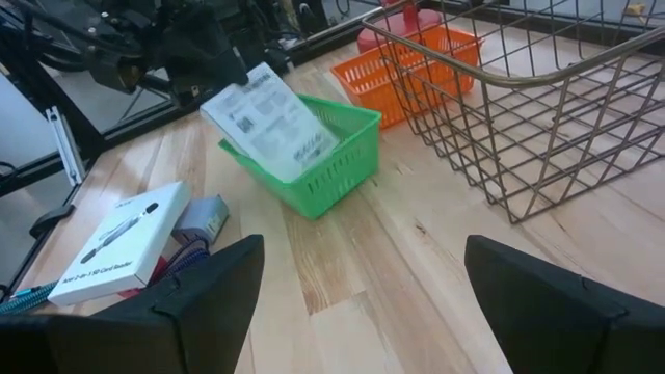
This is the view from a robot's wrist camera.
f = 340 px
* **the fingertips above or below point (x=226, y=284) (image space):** Above
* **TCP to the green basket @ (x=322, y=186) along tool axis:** 18.6cm
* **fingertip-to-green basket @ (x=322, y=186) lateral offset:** Left 2.1cm
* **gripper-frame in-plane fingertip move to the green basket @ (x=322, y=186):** Left 2.1cm, down 4.7cm
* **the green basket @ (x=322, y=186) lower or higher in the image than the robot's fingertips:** Higher
